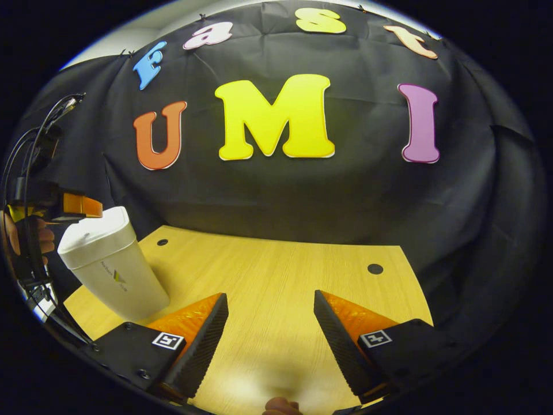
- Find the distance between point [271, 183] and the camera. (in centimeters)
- ~59.2 centimeters.
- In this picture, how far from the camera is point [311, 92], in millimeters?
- ~437 millimeters.
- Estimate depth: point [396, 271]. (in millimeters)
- ~475 millimeters.
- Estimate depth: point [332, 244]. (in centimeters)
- ~66.5 centimeters.
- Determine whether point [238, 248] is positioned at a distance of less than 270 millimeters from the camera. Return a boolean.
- False
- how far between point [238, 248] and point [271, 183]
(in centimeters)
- ~30.1 centimeters.
